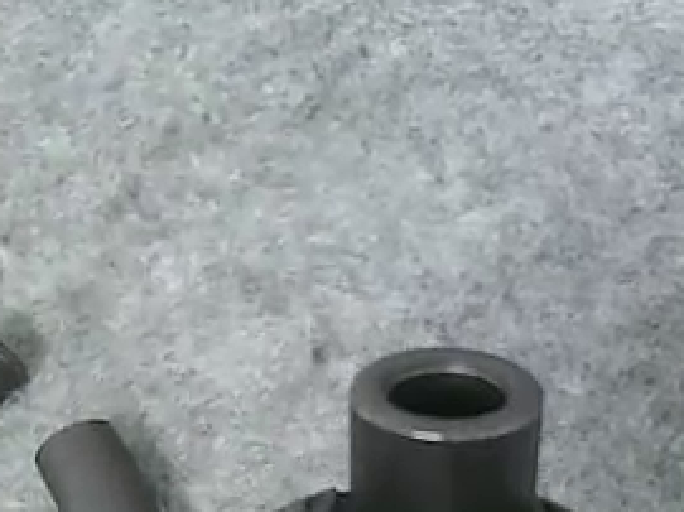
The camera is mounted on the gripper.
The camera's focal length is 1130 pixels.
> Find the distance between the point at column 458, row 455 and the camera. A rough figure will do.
Looks like 11 centimeters.
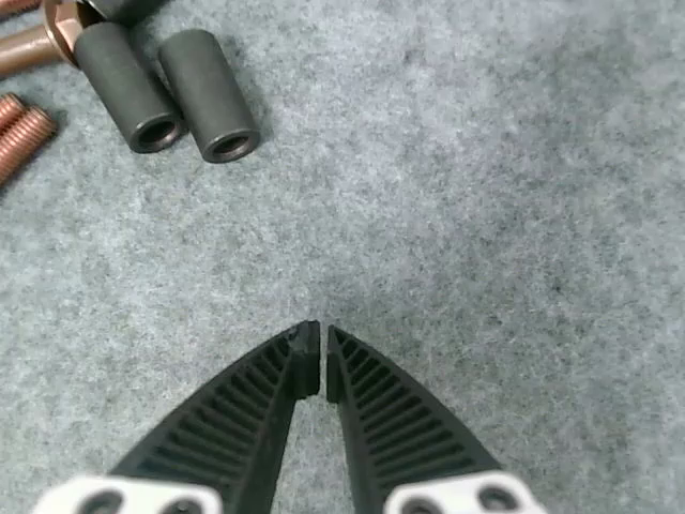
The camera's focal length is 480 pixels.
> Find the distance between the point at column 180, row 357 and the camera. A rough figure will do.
Looks like 14 centimeters.
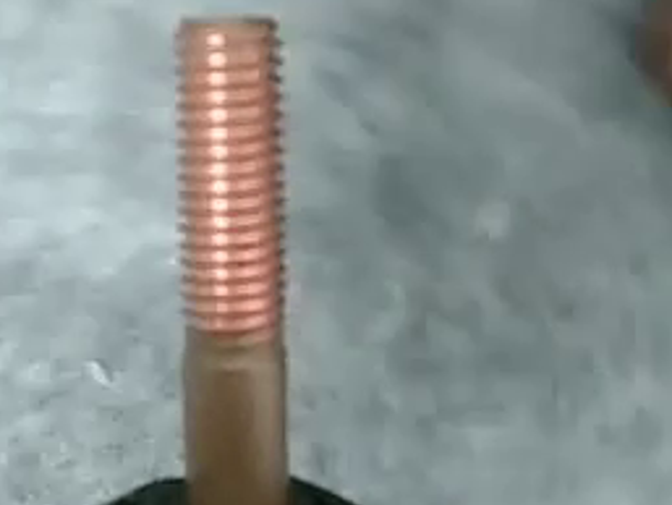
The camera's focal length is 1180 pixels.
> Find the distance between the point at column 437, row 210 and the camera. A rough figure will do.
Looks like 16 centimeters.
